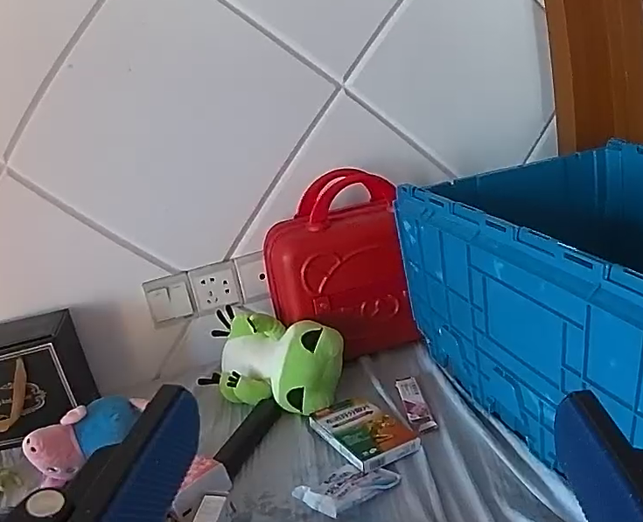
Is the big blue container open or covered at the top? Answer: It is open at the top.
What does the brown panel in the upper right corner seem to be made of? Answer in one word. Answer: Wood
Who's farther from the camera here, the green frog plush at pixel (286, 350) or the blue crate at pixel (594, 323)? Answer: the green frog plush
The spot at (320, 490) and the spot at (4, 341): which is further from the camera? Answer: the spot at (4, 341)
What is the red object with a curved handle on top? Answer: It is a small red carrying case.
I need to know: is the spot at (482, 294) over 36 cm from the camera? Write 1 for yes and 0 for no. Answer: 1
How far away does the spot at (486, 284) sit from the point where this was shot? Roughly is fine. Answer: 51 cm
